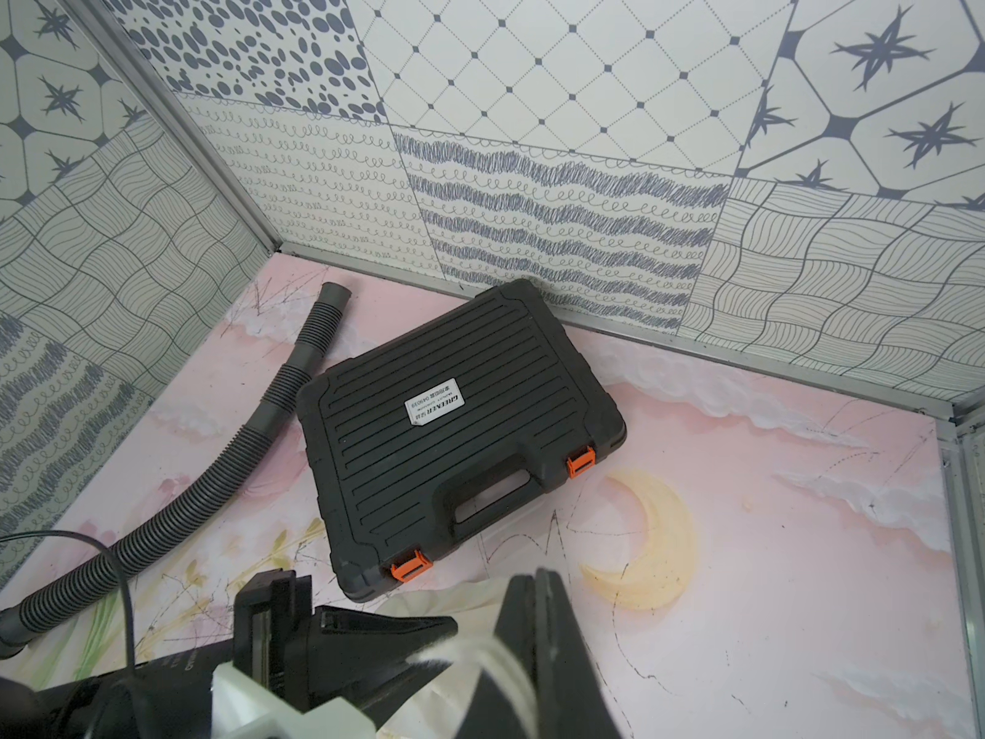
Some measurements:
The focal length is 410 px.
Question: Would you say the black case is wider than 800 mm? (yes/no)
Answer: no

